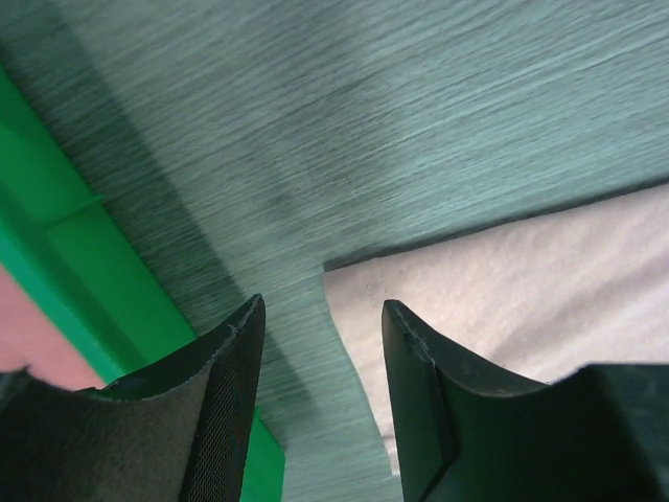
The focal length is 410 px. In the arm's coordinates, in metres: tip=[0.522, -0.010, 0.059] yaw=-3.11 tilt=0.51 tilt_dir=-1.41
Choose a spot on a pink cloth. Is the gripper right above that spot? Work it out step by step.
Pink cloth: pixel (549, 295)
Where the gripper would land: (333, 263)
Offset right in the image ≈ 0.098 m
Offset up in the image ≈ -0.013 m
Image right, in the arm's axes = (cos(yaw), sin(yaw)) = (cos(-3.11), sin(-3.11)) = (-1.000, -0.032)
Image up, in the arm's axes = (-sin(yaw), cos(yaw)) = (0.032, -1.000)
Move = offset right × image right + offset up × image up = 0.098 × (-1.000, -0.032) + (-0.013) × (0.032, -1.000) = (-0.098, 0.010) m
Goal = tip + move = (0.522, -0.010) + (-0.098, 0.010) = (0.424, 0.000) m
Distance to move = √((-0.098)² + 0.010²) = 0.099 m
Lined up (within 0.02 m)? 0.099 ≥ 0.02, so no
